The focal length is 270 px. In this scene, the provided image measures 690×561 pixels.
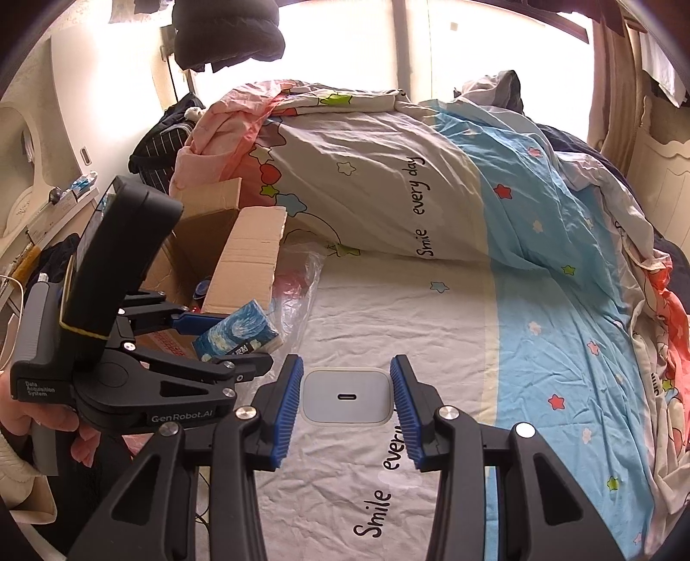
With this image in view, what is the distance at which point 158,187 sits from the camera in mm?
800

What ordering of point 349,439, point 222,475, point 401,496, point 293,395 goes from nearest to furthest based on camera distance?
point 222,475, point 293,395, point 401,496, point 349,439

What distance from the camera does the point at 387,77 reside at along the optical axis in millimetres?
909

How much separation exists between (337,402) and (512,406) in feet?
1.108

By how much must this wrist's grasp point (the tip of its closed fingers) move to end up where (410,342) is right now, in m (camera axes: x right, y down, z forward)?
(0.099, 0.037, 0.271)

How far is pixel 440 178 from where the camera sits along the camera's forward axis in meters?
0.418

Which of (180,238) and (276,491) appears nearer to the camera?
(276,491)

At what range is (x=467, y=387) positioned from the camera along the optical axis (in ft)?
1.110

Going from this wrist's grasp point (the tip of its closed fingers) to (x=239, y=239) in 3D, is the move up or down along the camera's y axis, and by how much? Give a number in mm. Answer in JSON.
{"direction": "up", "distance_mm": 118}

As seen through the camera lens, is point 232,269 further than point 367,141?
No

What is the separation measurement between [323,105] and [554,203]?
1.702 feet

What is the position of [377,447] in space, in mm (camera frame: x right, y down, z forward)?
(41, 195, 297)

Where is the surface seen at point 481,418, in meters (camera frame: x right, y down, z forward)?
(0.189, 0.171, 0.304)

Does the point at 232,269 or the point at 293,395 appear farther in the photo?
the point at 232,269

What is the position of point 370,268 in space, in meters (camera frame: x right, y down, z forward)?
(0.049, -0.052, 0.518)

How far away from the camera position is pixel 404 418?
0.086 meters

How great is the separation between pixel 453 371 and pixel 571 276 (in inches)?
14.09

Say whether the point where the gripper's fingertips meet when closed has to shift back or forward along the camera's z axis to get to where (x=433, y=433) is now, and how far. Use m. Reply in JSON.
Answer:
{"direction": "back", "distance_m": 0.059}

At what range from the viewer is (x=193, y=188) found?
0.442m

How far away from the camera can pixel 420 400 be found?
8.4cm

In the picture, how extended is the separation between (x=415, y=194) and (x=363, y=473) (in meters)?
0.443

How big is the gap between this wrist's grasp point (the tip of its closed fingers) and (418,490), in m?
0.254

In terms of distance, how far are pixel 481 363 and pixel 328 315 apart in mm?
264

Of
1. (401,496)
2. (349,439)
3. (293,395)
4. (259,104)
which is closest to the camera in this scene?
(293,395)

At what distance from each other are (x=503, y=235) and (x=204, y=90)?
4.869 ft

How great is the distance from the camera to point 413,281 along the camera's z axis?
1.595 ft

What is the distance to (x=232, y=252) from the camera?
1.115ft
